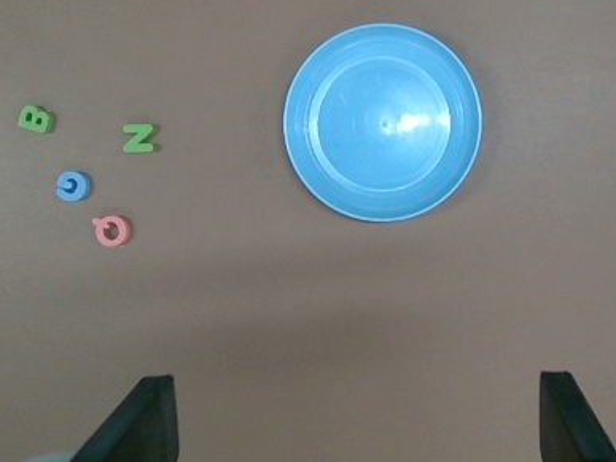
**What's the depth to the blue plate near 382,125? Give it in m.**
0.633 meters

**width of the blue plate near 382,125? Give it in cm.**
19.9 centimeters

